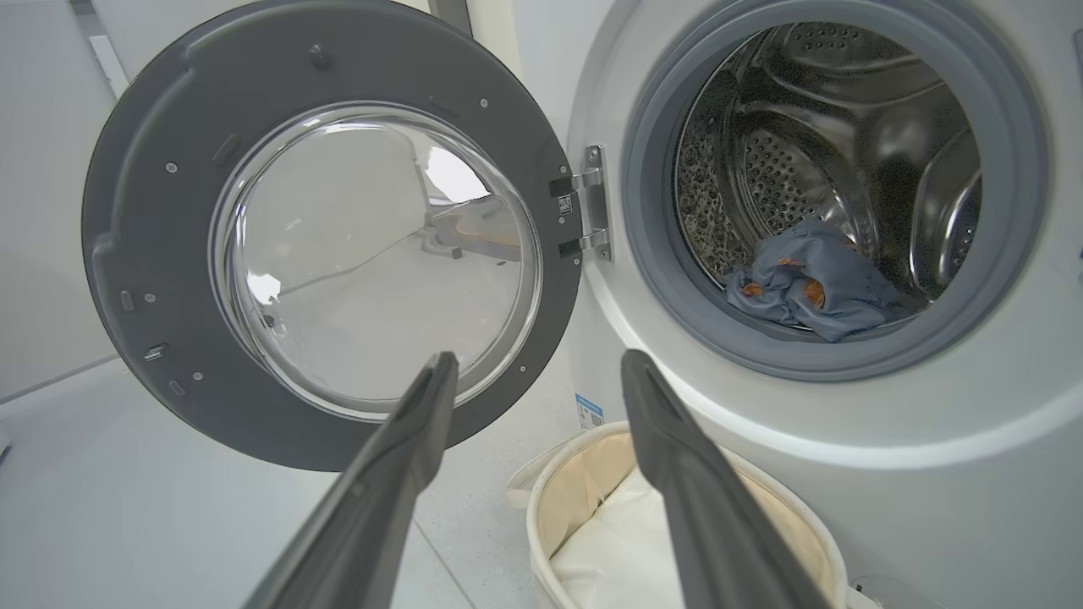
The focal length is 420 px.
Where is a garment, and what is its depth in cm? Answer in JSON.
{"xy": [814, 286], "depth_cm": 43.8}
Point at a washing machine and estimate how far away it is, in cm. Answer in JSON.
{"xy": [366, 208], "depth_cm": 40.4}
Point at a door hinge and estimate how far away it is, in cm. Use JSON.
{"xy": [585, 183], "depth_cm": 50.2}
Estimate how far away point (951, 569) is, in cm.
33.3
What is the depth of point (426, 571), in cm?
62.6
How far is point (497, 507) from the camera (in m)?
0.716
